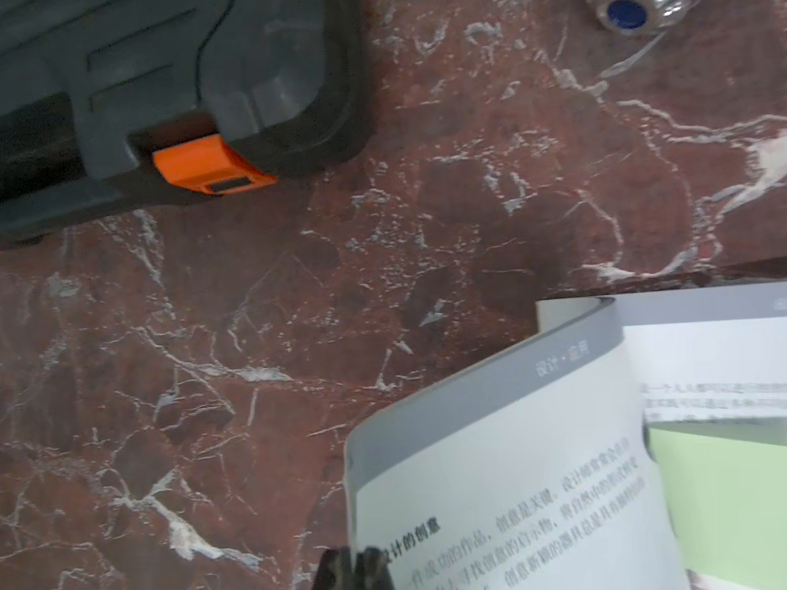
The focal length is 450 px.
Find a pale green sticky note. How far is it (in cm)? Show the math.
Position in the image: (751, 494)
Endpoints: (730, 580), (756, 442)
Size in pixels = √((756 - 730)² + (580 - 442)²) = 140 px
Physical size ≈ 5.5 cm
Distance from the camera = focal length · physical size / size in pixels = 450 · 5.5 / 140 = 17.7 cm
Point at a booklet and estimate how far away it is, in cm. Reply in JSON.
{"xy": [509, 494], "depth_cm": 12.1}
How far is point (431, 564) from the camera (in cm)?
10.2
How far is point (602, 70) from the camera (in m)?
0.198
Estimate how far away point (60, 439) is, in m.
0.320
